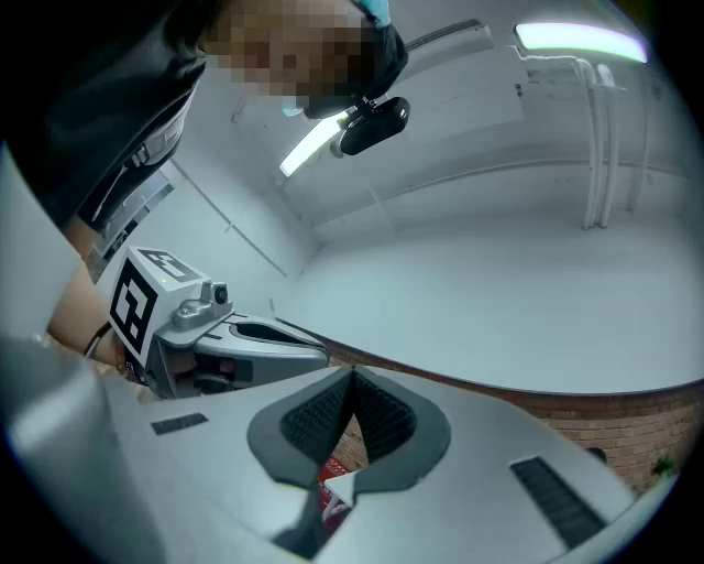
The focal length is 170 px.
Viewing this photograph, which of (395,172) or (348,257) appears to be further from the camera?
(348,257)

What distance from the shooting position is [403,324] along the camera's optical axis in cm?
130.0

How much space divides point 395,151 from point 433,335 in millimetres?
1958

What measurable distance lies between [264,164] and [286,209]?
927mm

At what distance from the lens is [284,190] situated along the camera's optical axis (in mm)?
2716

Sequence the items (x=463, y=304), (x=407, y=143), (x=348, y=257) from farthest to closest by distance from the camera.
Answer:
1. (x=348, y=257)
2. (x=407, y=143)
3. (x=463, y=304)

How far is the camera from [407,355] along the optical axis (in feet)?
3.658

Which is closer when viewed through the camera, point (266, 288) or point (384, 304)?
point (384, 304)

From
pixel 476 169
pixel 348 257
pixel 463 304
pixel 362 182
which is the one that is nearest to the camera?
pixel 463 304

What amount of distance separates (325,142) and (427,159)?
3.729ft

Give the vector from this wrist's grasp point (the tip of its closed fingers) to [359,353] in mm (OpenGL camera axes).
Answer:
(55, -626, -1390)

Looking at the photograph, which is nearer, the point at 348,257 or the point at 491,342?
the point at 491,342

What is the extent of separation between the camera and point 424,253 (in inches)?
65.73

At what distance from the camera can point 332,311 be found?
6.211 ft

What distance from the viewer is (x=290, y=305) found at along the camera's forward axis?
252.9cm

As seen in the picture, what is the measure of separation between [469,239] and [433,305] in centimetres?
81.6

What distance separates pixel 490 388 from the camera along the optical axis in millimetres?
764

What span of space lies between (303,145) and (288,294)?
227.5 cm

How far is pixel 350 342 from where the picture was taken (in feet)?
4.821

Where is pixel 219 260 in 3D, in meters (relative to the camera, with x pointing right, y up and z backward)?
(-2.004, 0.307, -2.074)

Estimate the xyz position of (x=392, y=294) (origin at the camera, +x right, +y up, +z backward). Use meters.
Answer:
(0.366, -0.130, -1.571)

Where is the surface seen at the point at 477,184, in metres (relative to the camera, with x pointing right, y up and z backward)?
(1.273, 0.993, -1.334)

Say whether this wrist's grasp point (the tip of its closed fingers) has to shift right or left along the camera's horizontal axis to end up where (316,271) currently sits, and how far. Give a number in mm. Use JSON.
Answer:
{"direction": "left", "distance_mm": 638}

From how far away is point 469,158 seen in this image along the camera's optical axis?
1315 mm

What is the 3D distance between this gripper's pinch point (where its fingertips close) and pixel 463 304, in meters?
1.306

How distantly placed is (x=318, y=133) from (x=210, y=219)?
195.9 centimetres

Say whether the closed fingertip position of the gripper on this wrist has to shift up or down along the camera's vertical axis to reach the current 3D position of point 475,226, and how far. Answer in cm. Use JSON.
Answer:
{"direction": "up", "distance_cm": 63.2}
